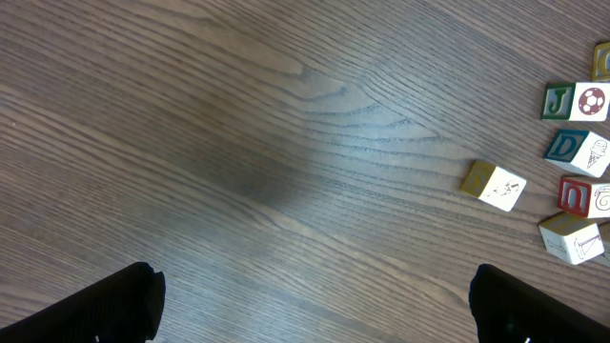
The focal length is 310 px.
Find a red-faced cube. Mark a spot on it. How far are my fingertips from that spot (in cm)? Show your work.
Where the fingertips would meet: pixel (303, 281), depth ≈ 9.5 cm
Red-faced cube: pixel (583, 191), depth ≈ 26.4 cm
Forward = object depth − fingertip depth = 26.4 − 9.5 = 16.9 cm
Right of the fingertips ≈ 24.1 cm
Down from the fingertips ≈ -1.7 cm
Distance = √(forward² + right² + down²) = √(16.9² + 24.1² + (-1.7)²) = 29.5 cm
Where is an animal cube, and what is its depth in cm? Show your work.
Location: (492, 184)
Edges: (485, 201), (502, 168)
Apparent size = √((502 − 485)² + (201 − 168)²) = 37 px
True size ≈ 3.0 cm
Depth = focal length × true size / apparent size = 310 × 3.0 / 37 = 25.1 cm
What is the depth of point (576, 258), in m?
0.27
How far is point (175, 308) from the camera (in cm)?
28.8
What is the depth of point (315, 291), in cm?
29.3
